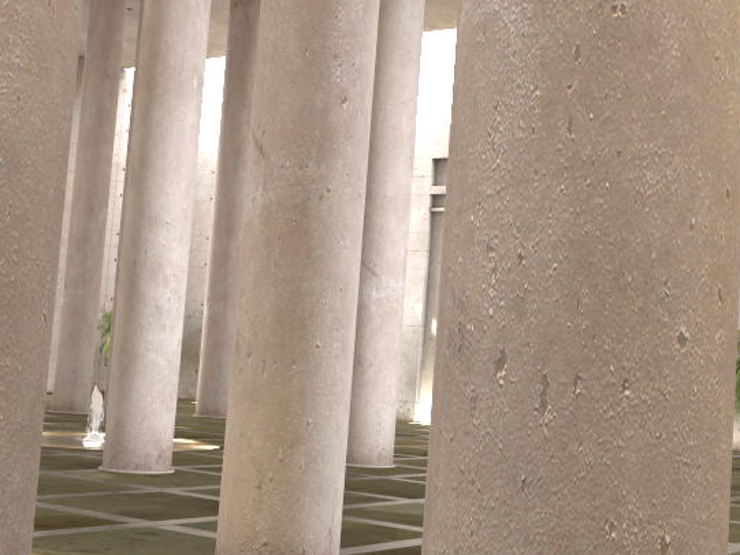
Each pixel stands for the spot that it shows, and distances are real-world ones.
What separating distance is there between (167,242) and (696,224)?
483 inches

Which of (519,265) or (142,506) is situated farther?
(142,506)

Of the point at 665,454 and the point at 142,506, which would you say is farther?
the point at 142,506

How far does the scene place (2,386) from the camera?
3.47 m

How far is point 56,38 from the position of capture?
11.9ft

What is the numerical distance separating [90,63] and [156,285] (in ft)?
46.8

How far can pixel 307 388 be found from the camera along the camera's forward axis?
7.74m

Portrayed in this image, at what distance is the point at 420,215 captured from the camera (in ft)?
112

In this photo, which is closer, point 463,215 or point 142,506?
point 463,215

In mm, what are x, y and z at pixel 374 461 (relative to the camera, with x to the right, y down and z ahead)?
(66, 2612, 17304)

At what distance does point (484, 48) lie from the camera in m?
3.06

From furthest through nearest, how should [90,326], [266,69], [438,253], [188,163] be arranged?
1. [438,253]
2. [90,326]
3. [188,163]
4. [266,69]

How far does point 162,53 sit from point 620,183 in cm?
1264

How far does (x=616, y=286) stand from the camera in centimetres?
283

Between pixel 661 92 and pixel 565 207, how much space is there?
1.20 ft

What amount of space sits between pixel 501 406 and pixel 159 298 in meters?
12.1

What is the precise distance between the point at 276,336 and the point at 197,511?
397 cm

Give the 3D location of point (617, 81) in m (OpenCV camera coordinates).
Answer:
(0.59, -0.47, 2.87)

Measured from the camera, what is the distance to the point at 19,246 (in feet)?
11.5

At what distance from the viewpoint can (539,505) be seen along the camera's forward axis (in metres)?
2.82

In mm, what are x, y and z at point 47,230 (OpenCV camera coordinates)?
(-935, -138, 3625)

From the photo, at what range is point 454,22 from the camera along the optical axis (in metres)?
31.5

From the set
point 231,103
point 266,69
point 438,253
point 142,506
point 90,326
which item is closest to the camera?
point 266,69
